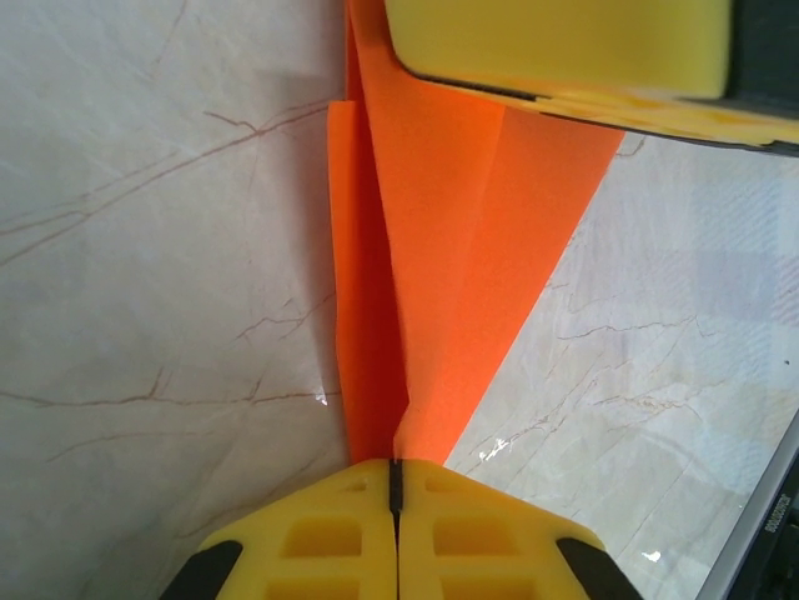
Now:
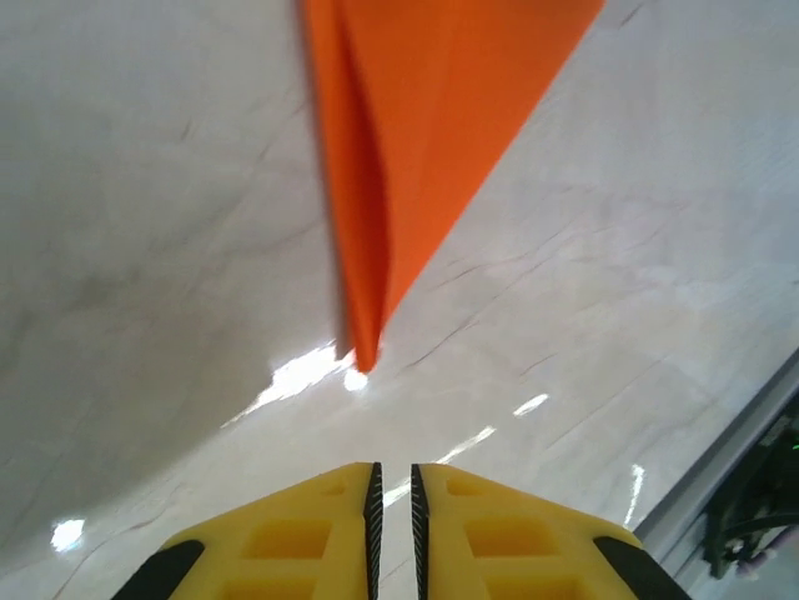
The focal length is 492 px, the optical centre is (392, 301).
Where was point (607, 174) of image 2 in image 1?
[623, 307]
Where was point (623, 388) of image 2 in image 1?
[646, 518]
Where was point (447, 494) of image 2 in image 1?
on the gripper
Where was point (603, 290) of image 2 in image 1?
[624, 425]
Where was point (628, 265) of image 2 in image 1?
[646, 393]
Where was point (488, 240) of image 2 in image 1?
[514, 410]
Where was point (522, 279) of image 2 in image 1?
[548, 440]
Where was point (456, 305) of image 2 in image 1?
hidden
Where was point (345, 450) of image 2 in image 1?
out of view
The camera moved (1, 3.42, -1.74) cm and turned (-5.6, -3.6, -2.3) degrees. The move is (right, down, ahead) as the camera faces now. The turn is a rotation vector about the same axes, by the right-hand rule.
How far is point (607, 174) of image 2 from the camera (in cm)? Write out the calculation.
In image 1: (623, 307)
Lens distortion: small
With the camera's turn undone = (623, 307) rotated by (5.6, 3.6, 2.3) degrees = (663, 268)
Shift in y = 268 - 174 = 94 px
Pixels from centre = 268 - 301 = -33 px
Depth = (focal length × move down - pixels from centre × move ahead) / shift = (492 × 3.42 - (-33) × (-1.74)) / 94 = (1682.64 - 57.42) / 94 = 1625.22 / 94 = 17.3 cm
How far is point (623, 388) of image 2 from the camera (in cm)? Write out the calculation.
In image 1: (646, 518)
Lens distortion: small
With the camera's turn undone = (646, 518) rotated by (5.6, 3.6, 2.3) degrees = (668, 479)
Shift in y = 479 - 388 = 91 px
Pixels from centre = 479 - 301 = 178 px
Depth = (focal length × move down - pixels from centre × move ahead) / shift = (492 × 3.42 - 178 × (-1.74)) / 91 = (1682.64 - (-309.72)) / 91 = 1992.36 / 91 = 21.9 cm
